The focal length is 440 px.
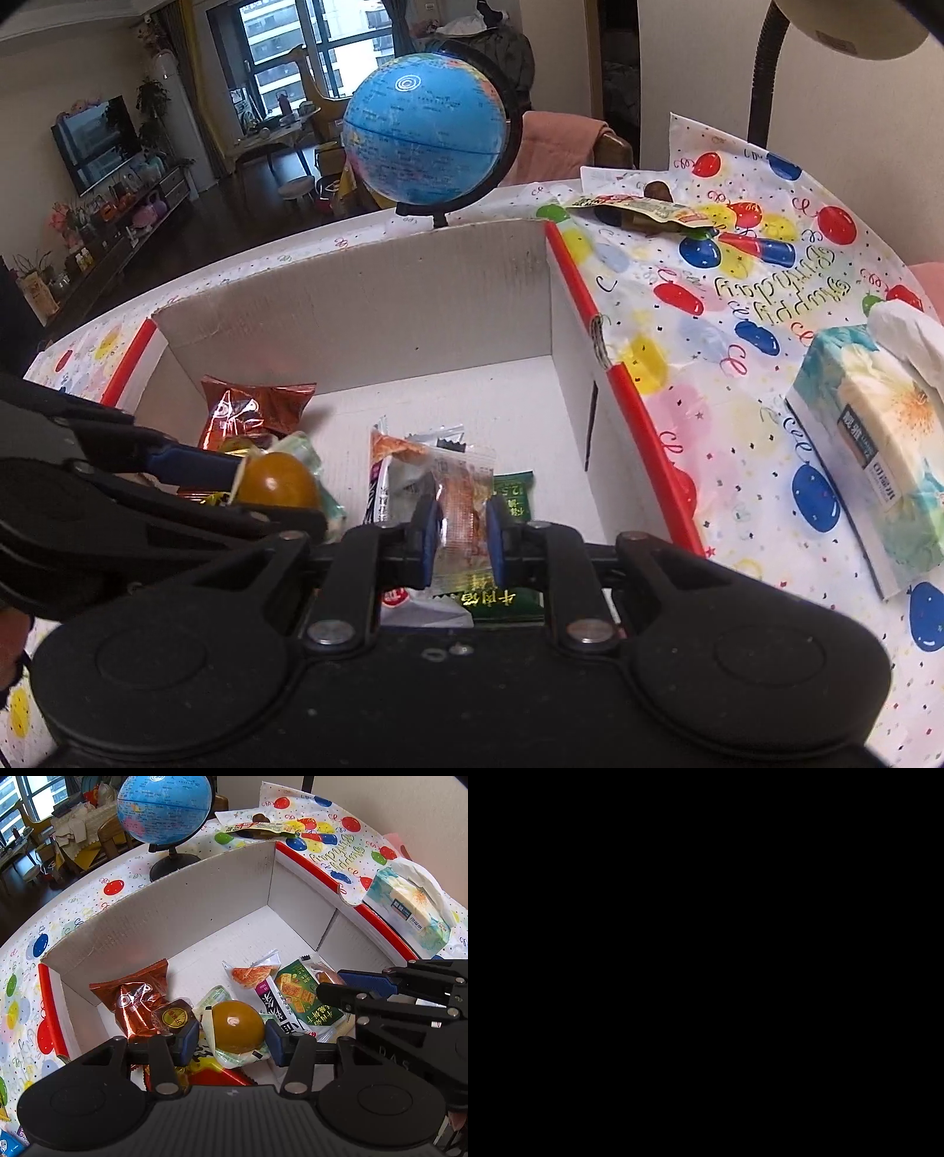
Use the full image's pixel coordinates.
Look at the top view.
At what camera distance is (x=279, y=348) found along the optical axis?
0.937ft

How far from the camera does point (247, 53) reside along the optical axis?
3072 mm

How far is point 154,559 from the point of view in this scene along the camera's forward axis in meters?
0.076

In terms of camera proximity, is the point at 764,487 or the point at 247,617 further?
the point at 764,487

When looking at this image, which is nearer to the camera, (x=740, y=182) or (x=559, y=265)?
(x=559, y=265)

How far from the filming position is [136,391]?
0.737 feet

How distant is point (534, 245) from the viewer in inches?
9.75

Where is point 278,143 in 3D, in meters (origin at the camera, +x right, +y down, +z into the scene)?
(-1.396, -1.949, 2.675)

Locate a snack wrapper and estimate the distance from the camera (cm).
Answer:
(643,210), 38.3 cm

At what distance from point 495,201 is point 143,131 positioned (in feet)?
14.704

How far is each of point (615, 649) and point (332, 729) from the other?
0.128 ft

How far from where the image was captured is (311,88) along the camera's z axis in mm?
3353

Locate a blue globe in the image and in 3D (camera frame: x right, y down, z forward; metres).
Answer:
[425, 136], at (-0.027, -0.192, 0.275)

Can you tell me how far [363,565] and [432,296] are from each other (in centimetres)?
21.6

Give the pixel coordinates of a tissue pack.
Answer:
(874, 450)

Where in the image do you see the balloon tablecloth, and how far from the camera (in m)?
[738, 320], 0.301 m

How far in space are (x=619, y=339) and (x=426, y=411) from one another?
0.476 feet

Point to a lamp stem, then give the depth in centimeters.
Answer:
[762,88], 29.6 centimeters

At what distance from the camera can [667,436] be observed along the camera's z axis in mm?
246

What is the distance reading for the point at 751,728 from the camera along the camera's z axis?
32 millimetres

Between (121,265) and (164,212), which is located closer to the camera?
(121,265)

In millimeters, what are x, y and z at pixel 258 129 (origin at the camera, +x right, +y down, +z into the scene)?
(-1703, -2272, 2853)
